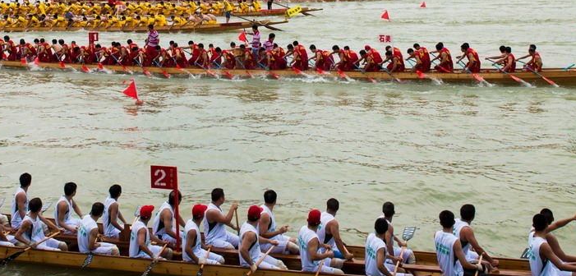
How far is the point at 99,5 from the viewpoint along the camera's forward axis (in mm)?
37810

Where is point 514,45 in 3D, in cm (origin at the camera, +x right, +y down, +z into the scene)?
(715, -294, 2689)

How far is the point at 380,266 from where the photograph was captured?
351 inches

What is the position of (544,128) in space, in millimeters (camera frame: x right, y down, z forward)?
(4929, -195, 16526)

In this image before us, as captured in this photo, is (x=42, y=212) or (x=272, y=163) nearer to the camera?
(x=42, y=212)

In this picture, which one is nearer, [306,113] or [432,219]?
[432,219]

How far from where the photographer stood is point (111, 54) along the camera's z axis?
74.7ft

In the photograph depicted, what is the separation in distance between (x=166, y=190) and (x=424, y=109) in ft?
22.5

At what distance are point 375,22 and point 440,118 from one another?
1677 cm

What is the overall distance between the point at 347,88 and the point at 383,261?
11.6 meters

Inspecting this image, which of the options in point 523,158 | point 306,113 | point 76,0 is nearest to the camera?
point 523,158

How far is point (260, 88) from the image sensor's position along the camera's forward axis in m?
20.7

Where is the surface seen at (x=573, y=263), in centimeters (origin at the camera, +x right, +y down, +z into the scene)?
(291, 127, 887)

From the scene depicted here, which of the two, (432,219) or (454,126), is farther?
(454,126)

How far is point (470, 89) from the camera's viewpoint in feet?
64.3

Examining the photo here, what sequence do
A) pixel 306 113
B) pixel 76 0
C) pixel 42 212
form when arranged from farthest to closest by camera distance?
1. pixel 76 0
2. pixel 306 113
3. pixel 42 212

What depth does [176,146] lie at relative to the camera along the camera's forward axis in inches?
626

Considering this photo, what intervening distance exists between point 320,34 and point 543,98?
12738 mm

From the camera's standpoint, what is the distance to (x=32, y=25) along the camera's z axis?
3354 cm

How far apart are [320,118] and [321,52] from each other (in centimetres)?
368

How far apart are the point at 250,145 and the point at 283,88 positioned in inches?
194

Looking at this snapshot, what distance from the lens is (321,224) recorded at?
9.40 meters

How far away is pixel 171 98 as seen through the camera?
20052 mm
